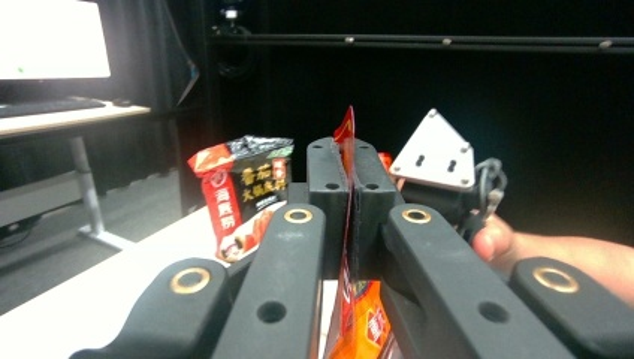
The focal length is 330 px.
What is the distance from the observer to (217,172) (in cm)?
42.4

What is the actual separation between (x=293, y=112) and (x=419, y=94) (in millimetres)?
515

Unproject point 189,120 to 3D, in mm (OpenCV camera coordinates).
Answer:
(-598, -279, 1517)

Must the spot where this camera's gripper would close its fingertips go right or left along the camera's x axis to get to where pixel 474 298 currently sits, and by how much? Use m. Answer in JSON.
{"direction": "right", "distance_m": 0.020}

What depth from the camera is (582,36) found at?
895 mm

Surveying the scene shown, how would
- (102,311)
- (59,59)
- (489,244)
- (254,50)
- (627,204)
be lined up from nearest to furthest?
1. (489,244)
2. (102,311)
3. (627,204)
4. (254,50)
5. (59,59)

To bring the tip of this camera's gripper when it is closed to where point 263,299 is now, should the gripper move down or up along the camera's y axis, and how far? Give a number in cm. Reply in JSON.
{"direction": "down", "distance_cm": 2.4}

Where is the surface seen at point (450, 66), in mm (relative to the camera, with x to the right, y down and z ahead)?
(432, -366, 1043)

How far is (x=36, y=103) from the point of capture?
1.354 metres

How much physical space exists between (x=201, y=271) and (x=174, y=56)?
2839 millimetres

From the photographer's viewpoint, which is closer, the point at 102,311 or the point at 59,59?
the point at 102,311

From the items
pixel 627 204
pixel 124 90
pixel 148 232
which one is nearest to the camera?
pixel 627 204

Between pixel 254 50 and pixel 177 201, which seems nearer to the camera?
pixel 254 50

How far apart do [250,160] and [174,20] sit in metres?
1.246

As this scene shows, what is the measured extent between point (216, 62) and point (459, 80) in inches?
40.37

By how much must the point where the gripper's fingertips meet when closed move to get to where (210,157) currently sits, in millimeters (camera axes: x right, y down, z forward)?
(-143, -24, 312)

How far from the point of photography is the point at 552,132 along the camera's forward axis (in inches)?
38.35

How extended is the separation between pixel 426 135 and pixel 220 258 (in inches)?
13.14

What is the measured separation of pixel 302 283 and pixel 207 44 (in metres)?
1.549

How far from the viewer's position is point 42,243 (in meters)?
1.729

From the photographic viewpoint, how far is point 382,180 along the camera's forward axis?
91mm

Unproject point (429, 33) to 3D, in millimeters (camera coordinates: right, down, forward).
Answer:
(375, -485, 1072)

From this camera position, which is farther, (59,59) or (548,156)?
(59,59)

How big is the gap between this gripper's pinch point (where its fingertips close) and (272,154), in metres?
0.375

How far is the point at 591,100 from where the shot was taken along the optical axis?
0.912 metres

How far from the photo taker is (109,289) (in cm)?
47.0

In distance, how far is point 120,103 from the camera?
1501mm
